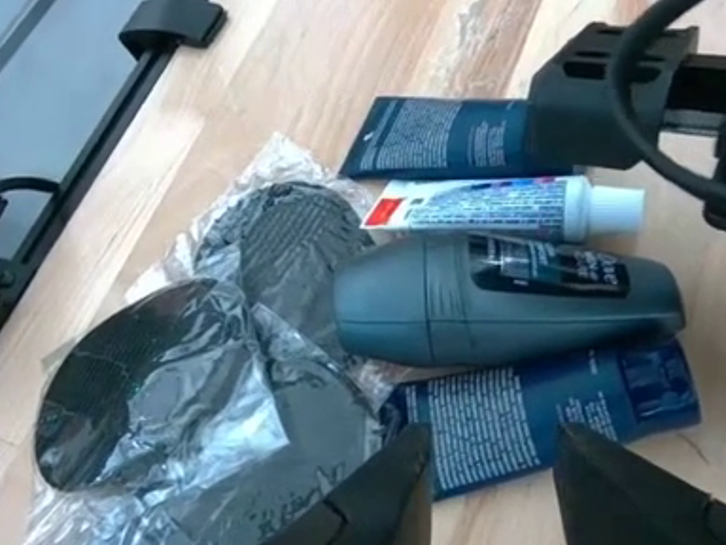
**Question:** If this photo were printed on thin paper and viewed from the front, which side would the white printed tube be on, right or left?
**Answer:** right

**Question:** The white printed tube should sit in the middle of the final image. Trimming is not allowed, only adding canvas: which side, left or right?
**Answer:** right

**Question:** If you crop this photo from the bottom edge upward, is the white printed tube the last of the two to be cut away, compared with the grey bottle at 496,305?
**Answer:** yes

